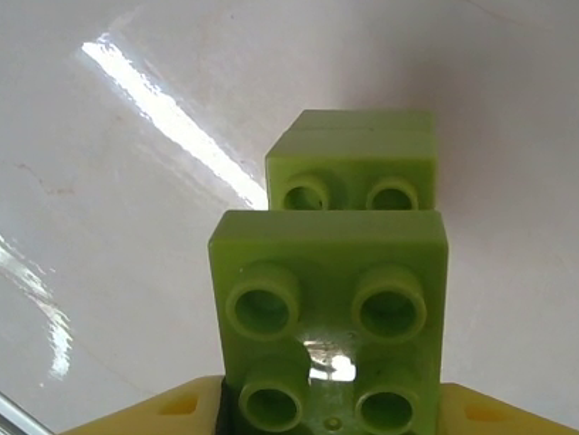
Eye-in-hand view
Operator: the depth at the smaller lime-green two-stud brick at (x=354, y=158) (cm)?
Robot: Roughly 10.2 cm.
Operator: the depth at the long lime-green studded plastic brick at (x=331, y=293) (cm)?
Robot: Roughly 7.6 cm.
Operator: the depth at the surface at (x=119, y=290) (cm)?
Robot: Roughly 22.3 cm.
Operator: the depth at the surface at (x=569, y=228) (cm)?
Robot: Roughly 17.4 cm.
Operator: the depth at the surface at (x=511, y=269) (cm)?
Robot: Roughly 18.5 cm.
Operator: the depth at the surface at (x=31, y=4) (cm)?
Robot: Roughly 18.2 cm.
